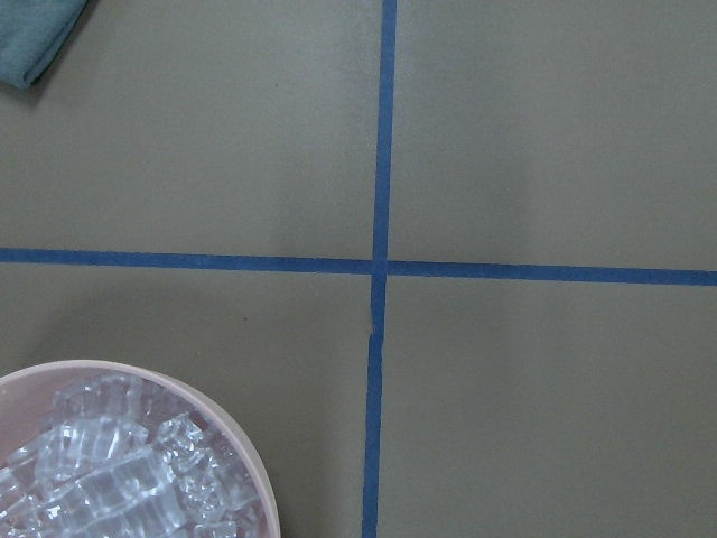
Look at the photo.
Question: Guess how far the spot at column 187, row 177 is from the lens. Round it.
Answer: Estimated at 14 in.

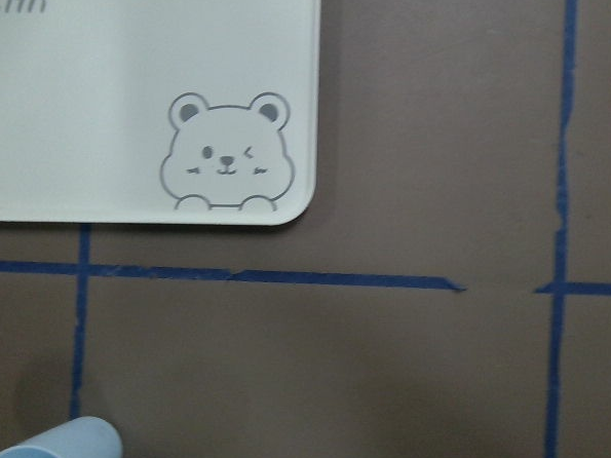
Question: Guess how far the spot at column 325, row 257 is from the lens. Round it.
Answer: Estimated at 15 in.

